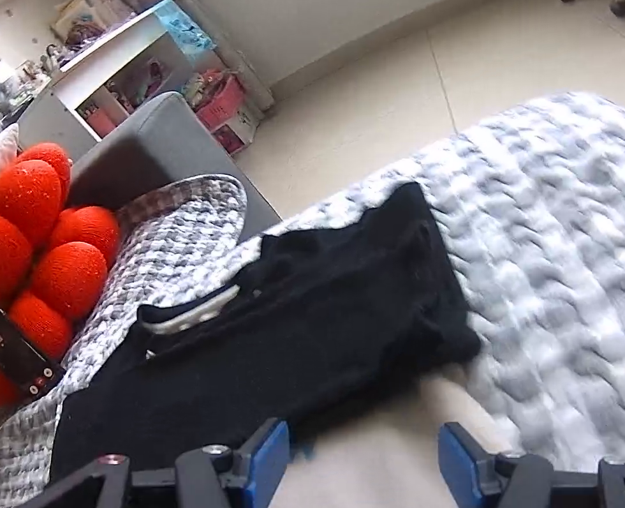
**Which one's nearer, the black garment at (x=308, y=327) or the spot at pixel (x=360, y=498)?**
spot at pixel (x=360, y=498)

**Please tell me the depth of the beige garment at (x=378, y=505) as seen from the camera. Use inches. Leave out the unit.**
7.7

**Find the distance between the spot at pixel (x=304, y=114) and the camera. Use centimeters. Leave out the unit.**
191.0

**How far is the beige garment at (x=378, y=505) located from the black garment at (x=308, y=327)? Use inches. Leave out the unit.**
4.9

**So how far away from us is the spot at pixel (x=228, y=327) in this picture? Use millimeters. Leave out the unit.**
347

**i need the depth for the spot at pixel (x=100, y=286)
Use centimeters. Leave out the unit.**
65.6

